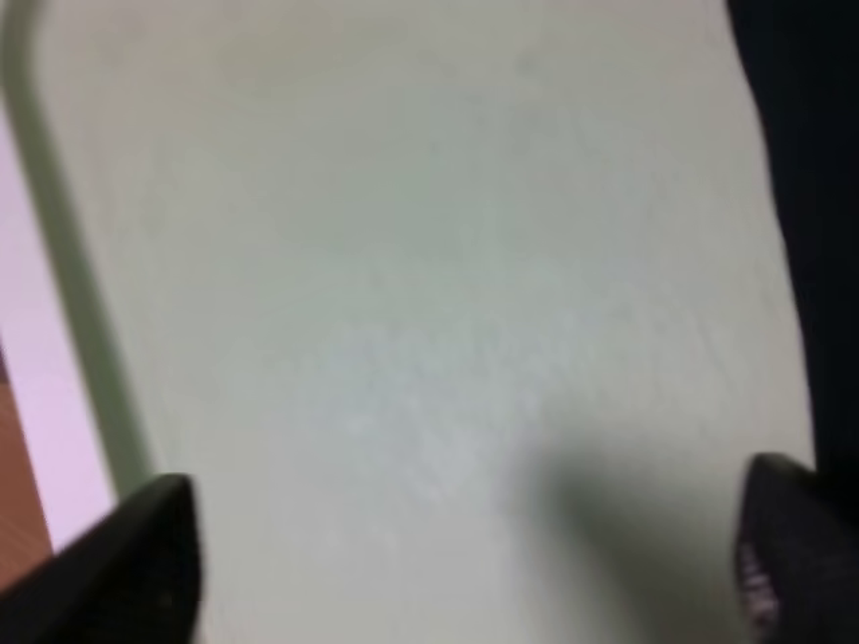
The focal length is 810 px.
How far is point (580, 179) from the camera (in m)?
0.200
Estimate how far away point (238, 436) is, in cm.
23.1
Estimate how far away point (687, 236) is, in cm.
18.9
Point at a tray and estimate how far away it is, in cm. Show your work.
Location: (404, 269)
Edge pixels: (113, 322), (795, 322)
Size in the image = 795 - 113 = 682 px
Real size ≈ 18.9 cm
Depth = focal length * real size / size in the image = 810 * 18.9 / 682 = 22.4 cm
